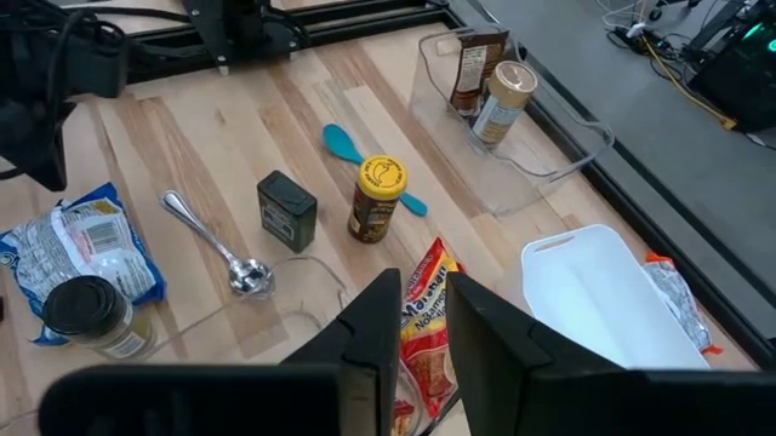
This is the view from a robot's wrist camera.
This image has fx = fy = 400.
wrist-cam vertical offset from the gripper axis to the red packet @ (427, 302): Down by 0.150m.
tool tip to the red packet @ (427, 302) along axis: 0.228m.
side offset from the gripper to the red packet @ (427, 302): Right by 0.026m.
